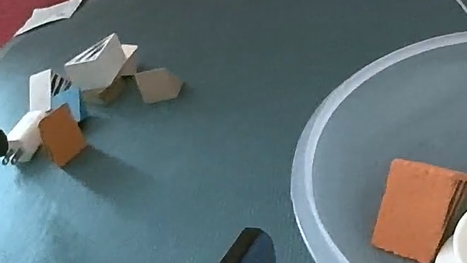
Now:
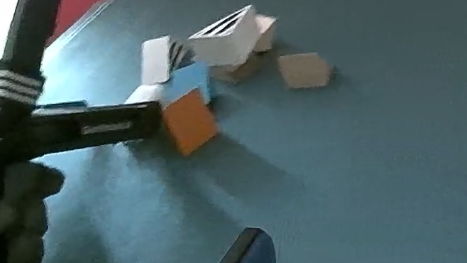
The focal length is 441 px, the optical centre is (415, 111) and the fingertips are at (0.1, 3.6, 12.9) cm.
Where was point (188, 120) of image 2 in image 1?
[60, 137]
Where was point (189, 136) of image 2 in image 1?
[61, 150]
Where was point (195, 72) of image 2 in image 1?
[68, 97]
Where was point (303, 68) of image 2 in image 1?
[155, 83]
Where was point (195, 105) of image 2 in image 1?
[66, 124]
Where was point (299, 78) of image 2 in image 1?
[152, 93]
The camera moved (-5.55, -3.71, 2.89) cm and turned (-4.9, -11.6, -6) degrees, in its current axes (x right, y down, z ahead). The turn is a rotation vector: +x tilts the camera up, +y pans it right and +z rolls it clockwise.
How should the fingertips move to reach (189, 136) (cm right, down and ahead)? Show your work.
Same point in image 1: (61, 150)
Lens distortion: large, but it has little effect on this depth
With the camera's turn undone = (61, 150) rotated by (4.9, 11.6, 6) degrees = (189, 81)
Shift in y = 81 - 136 = -55 px
Pixels from centre = 81 - 111 = -30 px
Depth = (focal length × move down - pixels from centre × move ahead) / shift = (441 × (-3.71) - (-30) × 2.89) / (-55) = (-1636.11 - (-86.7)) / (-55) = -1549.41 / (-55) = 28.2 cm
Right of the camera ≈ -16.0 cm
Down from the camera ≈ 1.7 cm
Offset = (right, down, depth) - fingertips = (-16.0, 1.7, 28.2) - (0.1, 3.6, 12.9) = (-16.1, -1.9, 15.3) cm
Between the fingers? no
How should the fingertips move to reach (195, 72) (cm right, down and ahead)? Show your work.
Same point in image 1: (68, 97)
Lens distortion: too large to triangulate
Depth by eye ≈ 31.6 cm
Right of the camera ≈ -17.4 cm
Down from the camera ≈ -3.1 cm
Offset = (right, down, depth) - fingertips = (-17.4, -3.1, 31.6) - (0.1, 3.6, 12.9) = (-17.5, -6.7, 18.7) cm
Between the fingers? no
